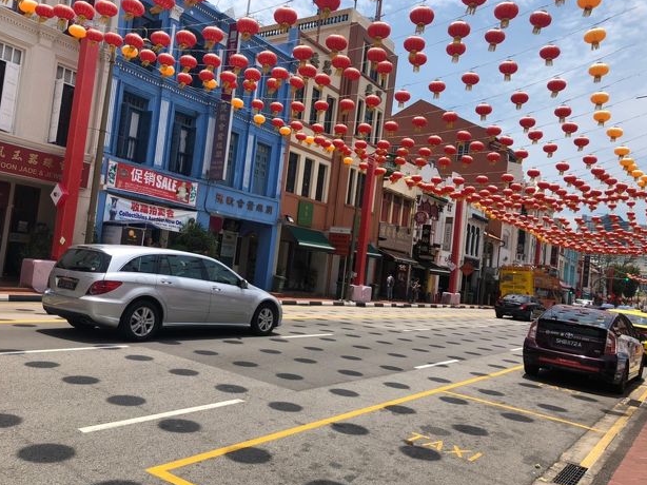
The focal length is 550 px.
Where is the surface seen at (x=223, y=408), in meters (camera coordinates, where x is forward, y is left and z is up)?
(6.02, 1.10, -1.83)

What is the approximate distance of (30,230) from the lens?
2006cm

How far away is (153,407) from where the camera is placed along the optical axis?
18.7 feet

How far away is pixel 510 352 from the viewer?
14.9 meters

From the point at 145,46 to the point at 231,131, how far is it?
17.5 feet

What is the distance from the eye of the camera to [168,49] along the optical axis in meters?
21.8

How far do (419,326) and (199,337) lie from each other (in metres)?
10.9

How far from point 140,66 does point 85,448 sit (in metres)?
19.6

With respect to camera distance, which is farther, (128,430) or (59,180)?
(59,180)

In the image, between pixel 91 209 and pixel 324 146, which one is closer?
pixel 91 209

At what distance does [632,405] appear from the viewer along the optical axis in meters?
9.31

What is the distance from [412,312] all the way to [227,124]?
13.1 meters

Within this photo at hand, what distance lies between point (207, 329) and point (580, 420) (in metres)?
7.03

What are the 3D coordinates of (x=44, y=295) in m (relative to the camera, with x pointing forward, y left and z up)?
(9.34, 4.79, -0.91)

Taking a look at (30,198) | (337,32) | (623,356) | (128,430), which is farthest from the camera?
(337,32)

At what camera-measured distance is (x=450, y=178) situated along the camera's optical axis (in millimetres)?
48265

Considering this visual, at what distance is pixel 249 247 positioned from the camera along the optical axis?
2987cm

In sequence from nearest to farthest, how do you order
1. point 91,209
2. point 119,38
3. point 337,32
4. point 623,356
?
point 623,356 < point 119,38 < point 91,209 < point 337,32

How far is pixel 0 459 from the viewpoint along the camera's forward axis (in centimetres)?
399

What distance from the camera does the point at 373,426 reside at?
609 cm

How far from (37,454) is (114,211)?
56.3 feet

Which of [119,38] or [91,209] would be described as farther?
[91,209]

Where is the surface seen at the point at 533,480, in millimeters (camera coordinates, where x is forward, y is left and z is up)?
(5123, -1957, -2212)
